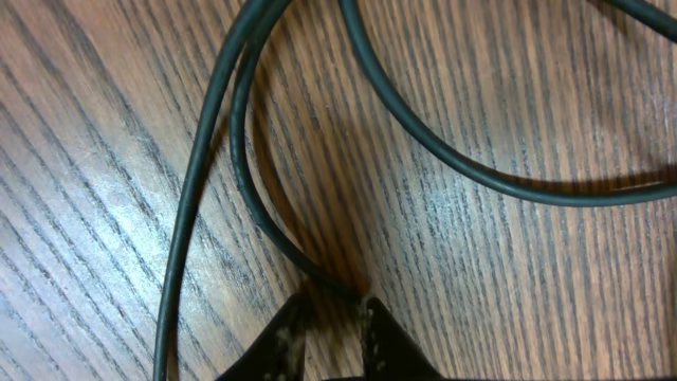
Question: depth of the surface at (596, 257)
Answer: 9.8 centimetres.

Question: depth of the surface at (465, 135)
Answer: 8.6 centimetres.

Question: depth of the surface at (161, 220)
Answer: 8.7 centimetres.

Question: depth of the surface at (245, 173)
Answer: 8.4 centimetres.

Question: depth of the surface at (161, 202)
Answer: 8.6 centimetres.

